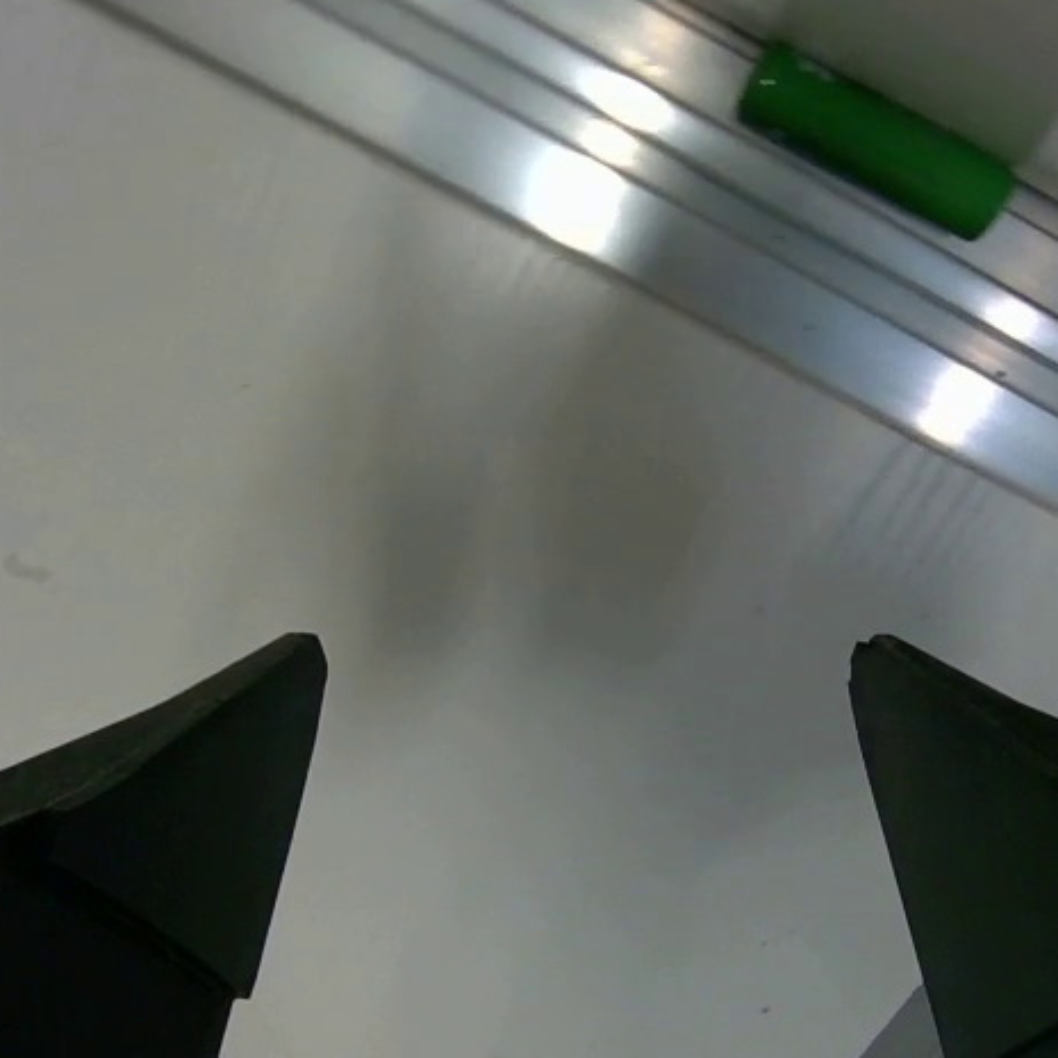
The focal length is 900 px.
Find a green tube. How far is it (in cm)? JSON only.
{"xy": [877, 137], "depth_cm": 20.6}
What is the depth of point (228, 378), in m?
0.197
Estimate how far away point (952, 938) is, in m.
0.109
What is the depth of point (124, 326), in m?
0.194
